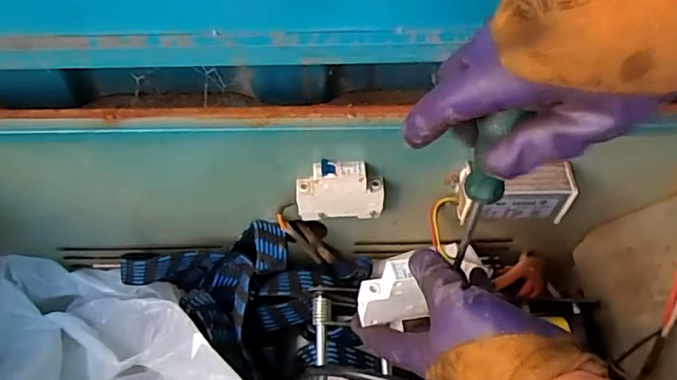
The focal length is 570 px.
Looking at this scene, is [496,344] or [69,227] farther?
[69,227]

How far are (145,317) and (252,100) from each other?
237mm

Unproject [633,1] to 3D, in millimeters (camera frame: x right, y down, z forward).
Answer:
(128, -82, 248)

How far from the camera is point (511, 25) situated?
0.893ft

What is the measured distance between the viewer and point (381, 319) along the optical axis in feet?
1.479

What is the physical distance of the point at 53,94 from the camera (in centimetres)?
47.5

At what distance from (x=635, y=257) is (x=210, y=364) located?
41.1 centimetres

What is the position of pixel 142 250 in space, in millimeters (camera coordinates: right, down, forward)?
(-209, 65, 607)

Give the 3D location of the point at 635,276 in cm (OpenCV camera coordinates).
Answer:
(28.6, 8.4, 54.9)

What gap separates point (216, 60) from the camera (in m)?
0.411

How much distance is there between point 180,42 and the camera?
0.403 metres

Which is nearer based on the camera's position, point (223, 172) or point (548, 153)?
point (548, 153)

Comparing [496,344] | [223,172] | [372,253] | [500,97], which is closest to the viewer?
[500,97]

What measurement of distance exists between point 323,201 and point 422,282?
15.1 centimetres

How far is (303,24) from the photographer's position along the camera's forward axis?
40.5cm

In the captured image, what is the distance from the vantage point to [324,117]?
1.416ft

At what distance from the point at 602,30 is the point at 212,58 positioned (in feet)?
0.857

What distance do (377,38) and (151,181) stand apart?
24.9 centimetres

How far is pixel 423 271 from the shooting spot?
394mm

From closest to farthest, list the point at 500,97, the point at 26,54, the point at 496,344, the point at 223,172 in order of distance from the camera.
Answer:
the point at 500,97 < the point at 496,344 < the point at 26,54 < the point at 223,172

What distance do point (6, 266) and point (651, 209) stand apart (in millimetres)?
658

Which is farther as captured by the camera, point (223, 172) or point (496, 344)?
point (223, 172)

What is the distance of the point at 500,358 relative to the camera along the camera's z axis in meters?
0.334
